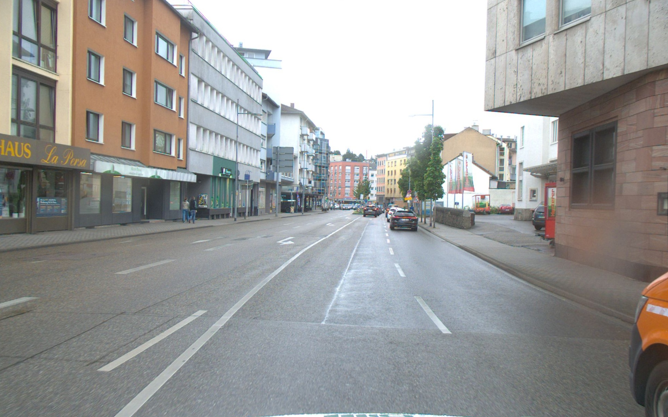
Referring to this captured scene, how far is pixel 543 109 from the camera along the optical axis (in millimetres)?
17839

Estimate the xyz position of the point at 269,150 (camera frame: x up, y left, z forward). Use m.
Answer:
(6.71, 7.91, 68.65)

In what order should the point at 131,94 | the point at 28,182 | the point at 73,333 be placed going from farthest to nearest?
the point at 131,94, the point at 28,182, the point at 73,333

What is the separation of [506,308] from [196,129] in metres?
36.8

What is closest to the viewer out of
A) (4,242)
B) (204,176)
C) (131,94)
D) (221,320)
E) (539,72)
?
(221,320)

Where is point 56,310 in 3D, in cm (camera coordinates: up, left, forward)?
(-138, 393, 803)

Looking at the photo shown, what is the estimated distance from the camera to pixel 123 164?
1152 inches

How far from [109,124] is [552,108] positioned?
21380 mm

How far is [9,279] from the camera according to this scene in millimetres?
11110

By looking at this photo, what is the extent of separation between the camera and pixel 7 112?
812 inches

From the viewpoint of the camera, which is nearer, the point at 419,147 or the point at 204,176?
the point at 204,176

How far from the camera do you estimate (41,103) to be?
23.9m

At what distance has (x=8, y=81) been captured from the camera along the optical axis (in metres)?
20.6

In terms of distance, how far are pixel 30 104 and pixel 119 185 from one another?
39.8 feet

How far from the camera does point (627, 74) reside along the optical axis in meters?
12.8

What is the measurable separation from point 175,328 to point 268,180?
204 feet

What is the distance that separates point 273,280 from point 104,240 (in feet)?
48.4

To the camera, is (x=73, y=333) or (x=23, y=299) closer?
(x=73, y=333)

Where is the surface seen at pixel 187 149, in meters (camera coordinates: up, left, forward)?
(3.97, 10.43, 40.15)

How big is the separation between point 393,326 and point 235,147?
4795cm

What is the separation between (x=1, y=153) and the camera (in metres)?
19.5

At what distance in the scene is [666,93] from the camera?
12185mm

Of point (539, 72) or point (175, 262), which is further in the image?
point (539, 72)
